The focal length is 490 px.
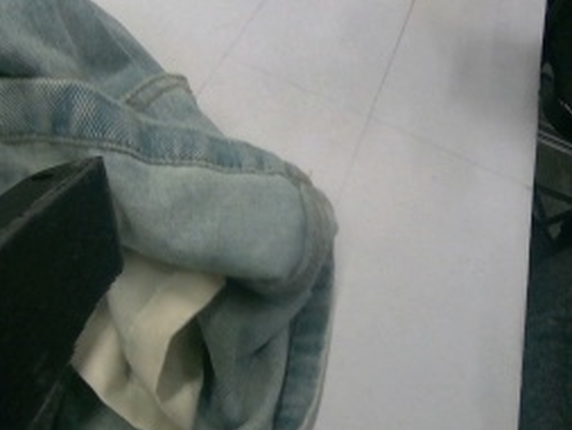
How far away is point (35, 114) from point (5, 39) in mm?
21

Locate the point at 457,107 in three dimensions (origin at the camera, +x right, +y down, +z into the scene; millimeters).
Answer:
(111, -69, 308)

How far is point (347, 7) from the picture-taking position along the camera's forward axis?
1.111 feet

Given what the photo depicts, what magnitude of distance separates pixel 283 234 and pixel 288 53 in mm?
181

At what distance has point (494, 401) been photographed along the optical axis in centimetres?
20.9

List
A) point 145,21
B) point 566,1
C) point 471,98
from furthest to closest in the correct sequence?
point 566,1, point 471,98, point 145,21

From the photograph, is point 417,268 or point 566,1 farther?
point 566,1

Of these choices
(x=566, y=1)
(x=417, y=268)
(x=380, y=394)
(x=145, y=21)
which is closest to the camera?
(x=380, y=394)

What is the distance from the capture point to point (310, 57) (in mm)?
305

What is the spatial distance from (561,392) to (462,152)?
0.143 metres

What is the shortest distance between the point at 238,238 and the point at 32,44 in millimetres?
83

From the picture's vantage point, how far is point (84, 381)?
0.179m

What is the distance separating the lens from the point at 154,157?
159 mm

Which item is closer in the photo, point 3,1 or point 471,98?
point 3,1

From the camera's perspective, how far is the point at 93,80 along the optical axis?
0.605 feet

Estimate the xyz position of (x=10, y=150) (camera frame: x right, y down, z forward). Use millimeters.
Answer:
(-78, -18, 148)

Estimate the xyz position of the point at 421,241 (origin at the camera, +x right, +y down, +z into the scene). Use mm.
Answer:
(70, 13, 248)

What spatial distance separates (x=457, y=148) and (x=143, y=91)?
0.187 meters

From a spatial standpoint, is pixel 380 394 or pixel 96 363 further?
pixel 380 394

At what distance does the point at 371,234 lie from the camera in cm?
24.4

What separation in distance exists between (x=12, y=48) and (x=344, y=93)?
188 millimetres

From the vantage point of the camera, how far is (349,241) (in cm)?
24.0

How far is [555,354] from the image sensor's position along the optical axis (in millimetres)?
213
